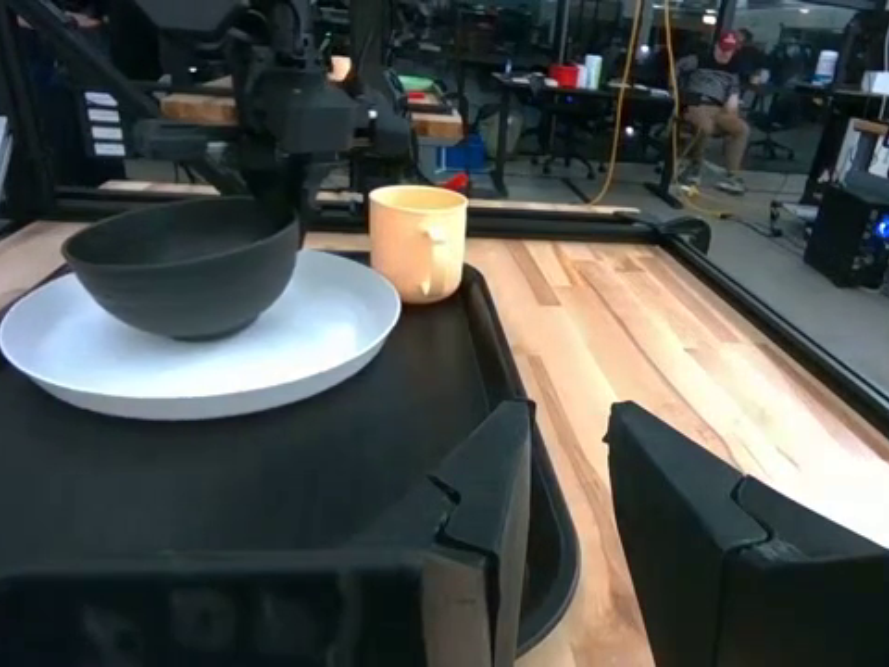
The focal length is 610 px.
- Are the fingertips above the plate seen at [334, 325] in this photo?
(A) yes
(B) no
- B
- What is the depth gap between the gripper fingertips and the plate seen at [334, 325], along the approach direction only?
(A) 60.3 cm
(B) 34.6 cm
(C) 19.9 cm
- B
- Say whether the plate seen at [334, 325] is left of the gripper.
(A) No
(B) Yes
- B
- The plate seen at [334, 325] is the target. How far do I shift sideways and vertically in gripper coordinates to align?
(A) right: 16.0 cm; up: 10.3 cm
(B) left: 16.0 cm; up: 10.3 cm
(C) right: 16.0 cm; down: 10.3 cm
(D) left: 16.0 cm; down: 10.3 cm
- D
